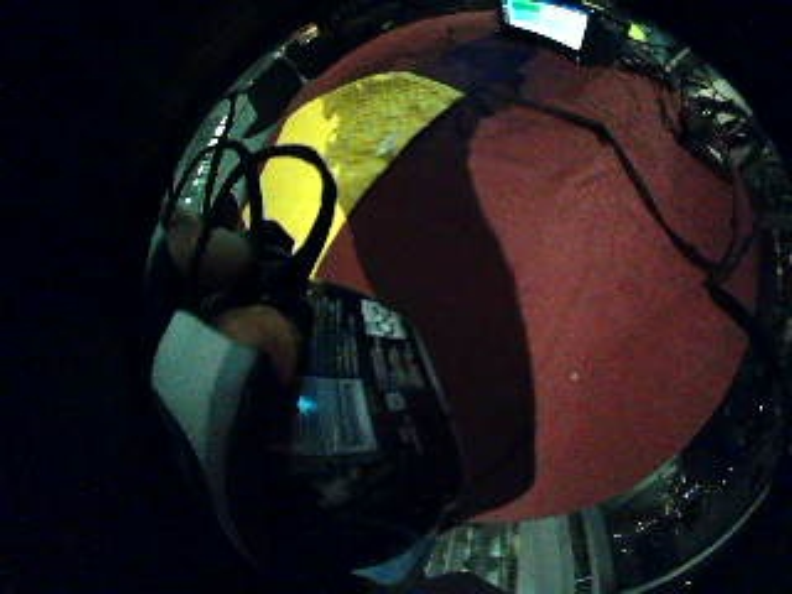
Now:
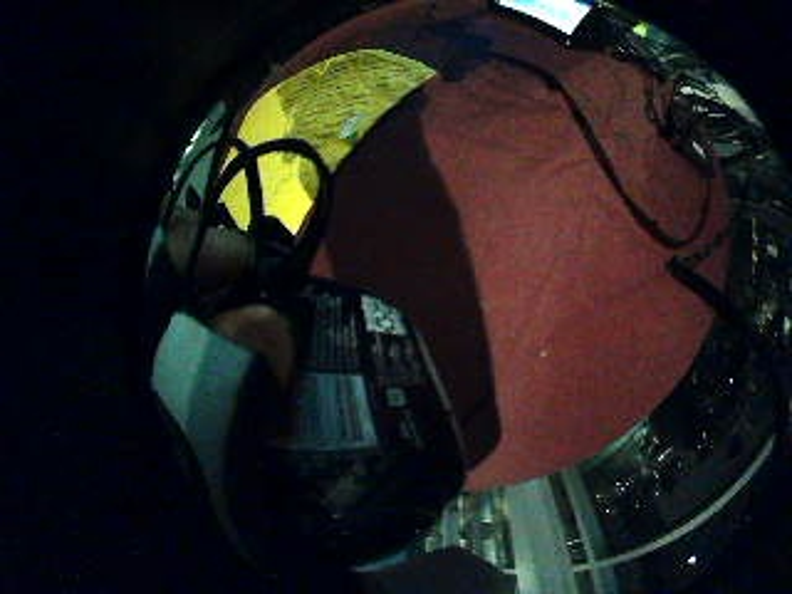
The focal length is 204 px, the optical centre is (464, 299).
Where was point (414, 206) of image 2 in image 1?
[445, 222]
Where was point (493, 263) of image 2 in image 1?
[523, 279]
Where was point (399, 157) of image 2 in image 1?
[432, 175]
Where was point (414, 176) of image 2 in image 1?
[446, 194]
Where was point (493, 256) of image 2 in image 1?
[523, 271]
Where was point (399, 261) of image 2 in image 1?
[429, 275]
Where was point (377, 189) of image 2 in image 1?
[410, 205]
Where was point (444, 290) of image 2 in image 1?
[472, 306]
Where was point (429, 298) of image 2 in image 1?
[457, 314]
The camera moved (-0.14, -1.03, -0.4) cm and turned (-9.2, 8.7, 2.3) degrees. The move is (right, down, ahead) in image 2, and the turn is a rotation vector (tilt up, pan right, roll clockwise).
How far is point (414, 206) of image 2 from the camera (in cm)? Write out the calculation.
Match in image 1: (445, 222)
Lens distortion: too large to triangulate
Estimated depth ≈ 11.9 cm
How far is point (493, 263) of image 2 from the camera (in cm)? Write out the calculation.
Match in image 1: (523, 279)
Lens distortion: small
Without the rotation = (523, 279) rotated by (9.2, -8.7, -2.3) degrees = (490, 244)
Shift in y = 244 - 263 = -19 px
Pixels from centre = 244 - 299 = -55 px
Depth = (focal length × move down - pixels from centre × move ahead) / shift = (204 × (-1.03) - (-55) × (-0.4)) / (-19) = (-210.12 - 22) / (-19) = -232.12 / (-19) = 12.2 cm
